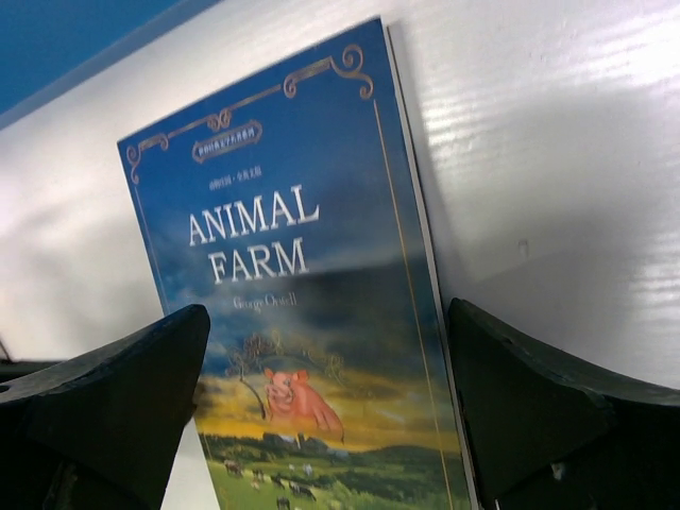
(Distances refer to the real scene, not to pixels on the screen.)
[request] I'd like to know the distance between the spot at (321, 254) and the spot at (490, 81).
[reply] The real-world distance between the spot at (321, 254) and the spot at (490, 81) is approximately 77 mm.
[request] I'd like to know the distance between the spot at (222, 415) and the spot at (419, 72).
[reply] The real-world distance between the spot at (222, 415) and the spot at (419, 72) is approximately 171 mm.
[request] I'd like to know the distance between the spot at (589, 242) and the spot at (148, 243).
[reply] The real-world distance between the spot at (589, 242) and the spot at (148, 243) is approximately 182 mm.
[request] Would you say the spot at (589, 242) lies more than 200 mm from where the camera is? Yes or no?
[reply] no
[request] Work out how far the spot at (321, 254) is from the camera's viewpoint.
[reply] Seen from the camera, the spot at (321, 254) lies at a depth of 150 mm.
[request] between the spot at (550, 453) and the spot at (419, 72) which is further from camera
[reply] Of the spot at (550, 453) and the spot at (419, 72), the one sitting further away is the spot at (419, 72).
